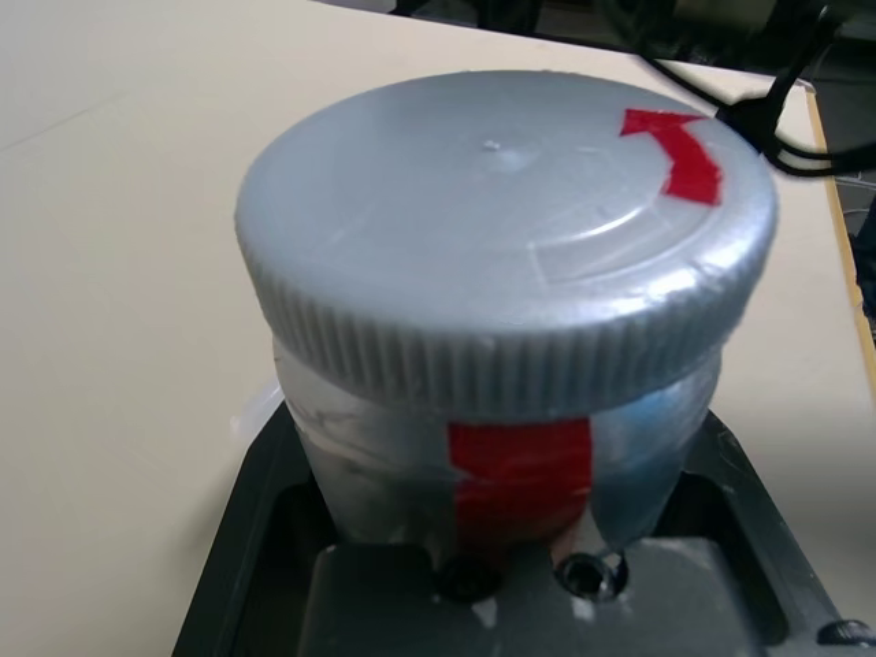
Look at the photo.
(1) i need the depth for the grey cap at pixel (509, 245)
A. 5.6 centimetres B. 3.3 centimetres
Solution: A
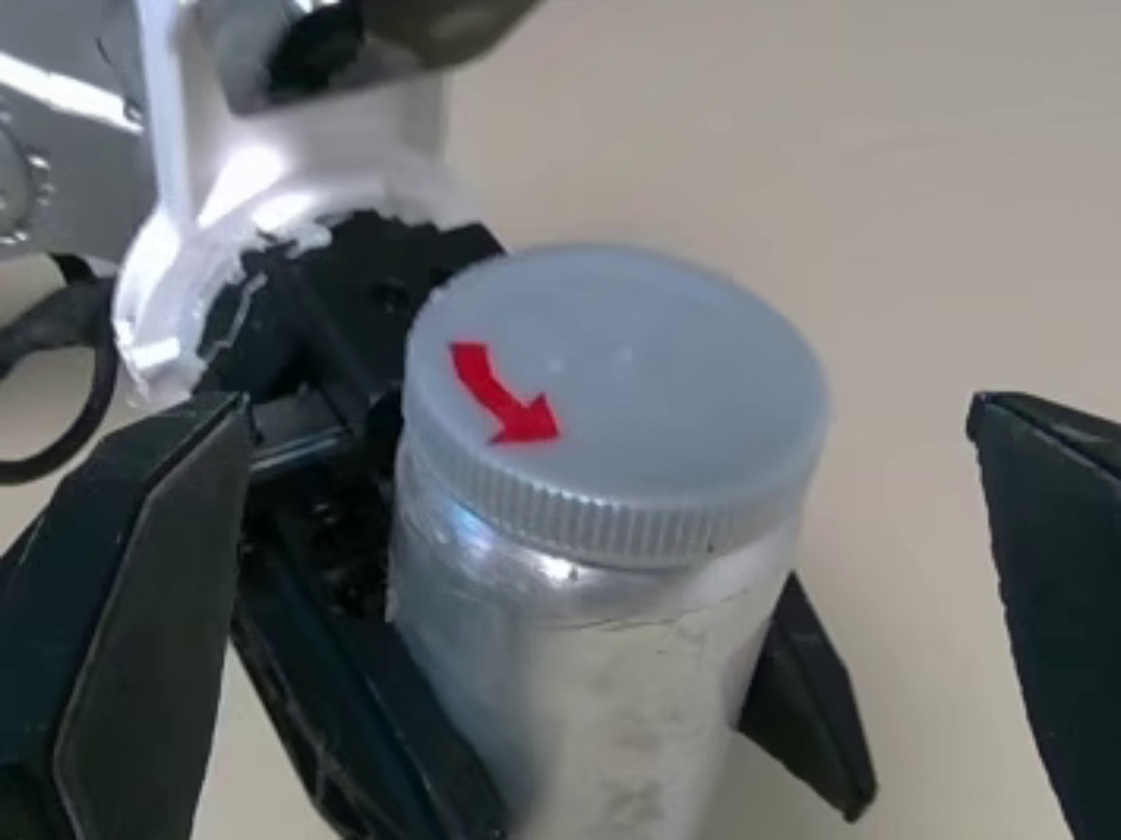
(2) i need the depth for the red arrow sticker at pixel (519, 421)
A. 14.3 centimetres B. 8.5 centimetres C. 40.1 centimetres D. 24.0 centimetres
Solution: A
